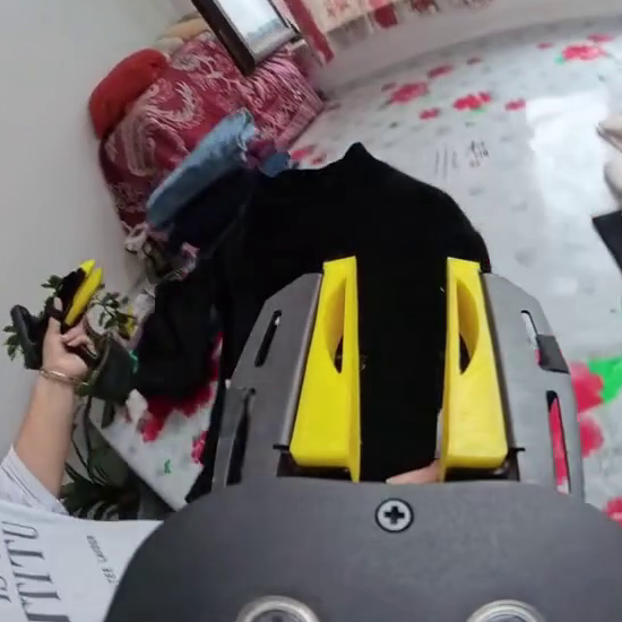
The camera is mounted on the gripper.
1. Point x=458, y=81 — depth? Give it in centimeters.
Roughly 115.3 centimeters from the viewpoint.
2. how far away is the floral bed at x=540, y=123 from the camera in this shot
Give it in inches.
Estimated at 28.6 inches.
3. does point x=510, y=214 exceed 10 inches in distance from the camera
Yes
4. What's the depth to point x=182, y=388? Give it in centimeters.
93.9 centimeters.
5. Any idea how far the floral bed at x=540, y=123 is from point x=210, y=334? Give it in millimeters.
Best guess: 1262 millimeters.
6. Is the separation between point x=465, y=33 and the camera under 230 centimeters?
Yes
